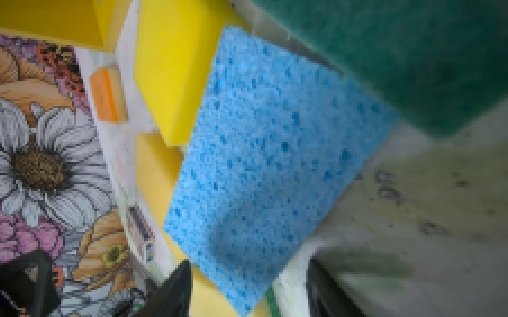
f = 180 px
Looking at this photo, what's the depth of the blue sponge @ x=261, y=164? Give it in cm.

7.7

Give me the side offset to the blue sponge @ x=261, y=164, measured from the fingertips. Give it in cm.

right: 0.6

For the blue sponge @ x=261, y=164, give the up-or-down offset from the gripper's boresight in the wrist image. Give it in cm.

up: 5.4

